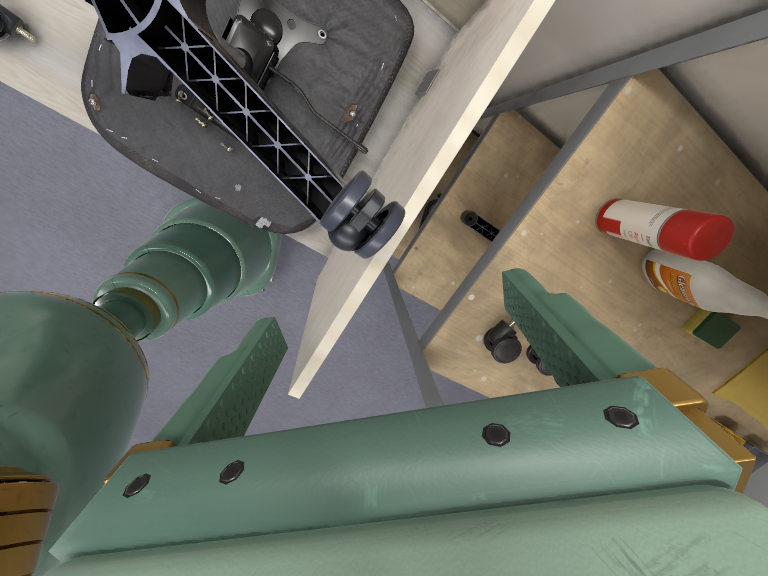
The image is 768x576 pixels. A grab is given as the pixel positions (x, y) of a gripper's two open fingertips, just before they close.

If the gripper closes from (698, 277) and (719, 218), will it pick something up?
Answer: No

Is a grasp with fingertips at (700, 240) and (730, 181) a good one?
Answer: No

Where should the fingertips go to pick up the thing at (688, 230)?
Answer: [[672, 261], [705, 204]]

